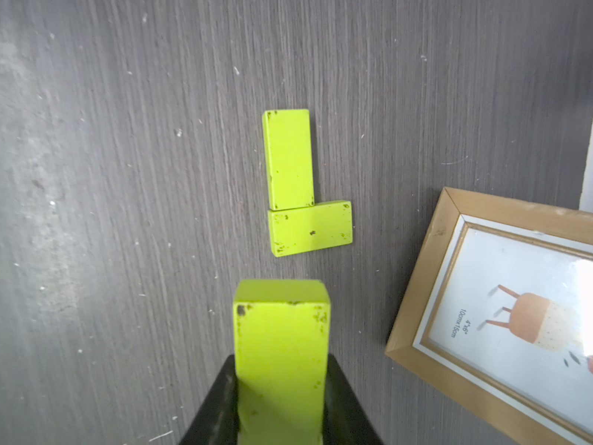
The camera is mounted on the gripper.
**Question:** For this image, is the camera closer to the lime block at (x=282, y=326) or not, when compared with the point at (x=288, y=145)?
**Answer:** yep

